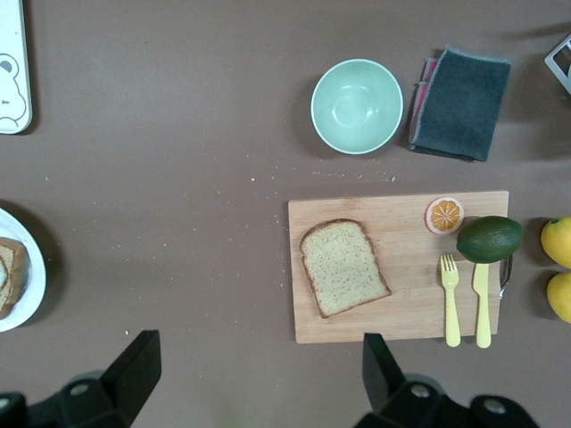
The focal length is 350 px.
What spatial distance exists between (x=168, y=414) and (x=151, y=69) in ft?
1.895

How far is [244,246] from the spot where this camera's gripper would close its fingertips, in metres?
0.386

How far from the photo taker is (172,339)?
1.907ft

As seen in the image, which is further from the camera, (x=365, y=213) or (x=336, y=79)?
(x=365, y=213)

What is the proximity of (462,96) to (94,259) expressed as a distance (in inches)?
24.02

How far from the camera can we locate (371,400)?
133 mm

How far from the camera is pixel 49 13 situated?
48.2 cm

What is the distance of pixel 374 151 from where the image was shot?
51.1 centimetres

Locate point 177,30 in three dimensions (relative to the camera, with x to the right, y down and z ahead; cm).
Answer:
(-15.5, -26.1, 48.3)

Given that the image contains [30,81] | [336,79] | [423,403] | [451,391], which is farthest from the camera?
[451,391]

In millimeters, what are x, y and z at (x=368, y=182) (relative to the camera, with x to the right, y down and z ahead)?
(121, -50, 520)

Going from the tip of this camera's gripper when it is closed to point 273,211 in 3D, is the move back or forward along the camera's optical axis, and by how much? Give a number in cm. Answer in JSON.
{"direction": "forward", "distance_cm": 36.9}

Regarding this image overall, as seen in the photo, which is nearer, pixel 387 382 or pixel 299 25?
pixel 387 382

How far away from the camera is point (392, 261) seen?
531 millimetres

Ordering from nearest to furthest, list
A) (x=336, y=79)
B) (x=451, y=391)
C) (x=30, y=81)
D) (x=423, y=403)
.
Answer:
1. (x=423, y=403)
2. (x=336, y=79)
3. (x=30, y=81)
4. (x=451, y=391)

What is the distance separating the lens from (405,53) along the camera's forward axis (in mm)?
483

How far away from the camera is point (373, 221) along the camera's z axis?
51.9cm

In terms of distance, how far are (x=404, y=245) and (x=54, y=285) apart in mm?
570

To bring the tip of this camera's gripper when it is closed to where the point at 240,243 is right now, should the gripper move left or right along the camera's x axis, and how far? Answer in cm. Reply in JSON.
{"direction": "left", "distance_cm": 6.4}

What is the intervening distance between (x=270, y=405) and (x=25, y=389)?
1.428 feet

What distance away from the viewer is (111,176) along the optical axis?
0.526 meters

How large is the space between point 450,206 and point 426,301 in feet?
0.511

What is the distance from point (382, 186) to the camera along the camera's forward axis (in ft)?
1.710

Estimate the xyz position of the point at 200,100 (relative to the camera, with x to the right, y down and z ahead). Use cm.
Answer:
(-12.7, -16.8, 50.1)

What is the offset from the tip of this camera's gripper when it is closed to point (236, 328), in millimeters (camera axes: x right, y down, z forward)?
(-74, 129, 410)

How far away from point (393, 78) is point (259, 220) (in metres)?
0.274

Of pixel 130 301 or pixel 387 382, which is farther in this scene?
pixel 130 301
